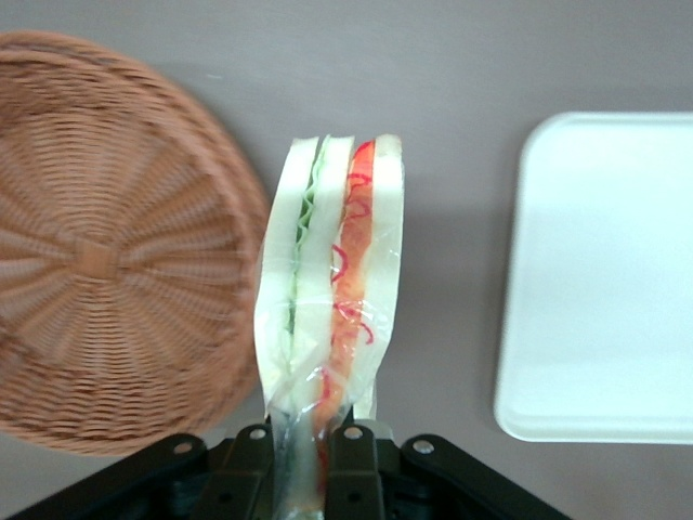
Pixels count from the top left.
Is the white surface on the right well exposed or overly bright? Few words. Overly bright, nearly washed out
Can you tell how far the tray at <606, 277> is from the camera, in centimeters? Around 32.9cm
In the actual world, the tray at <606, 277> is how far from the sandwich at <329, 282>, in centimeters? Around 28.0cm
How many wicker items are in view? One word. One
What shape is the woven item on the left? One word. Round
Report the depth value at the basket at <104, 248>. Measure in centimeters. Around 32.0cm
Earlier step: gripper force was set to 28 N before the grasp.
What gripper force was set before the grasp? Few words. 28 N
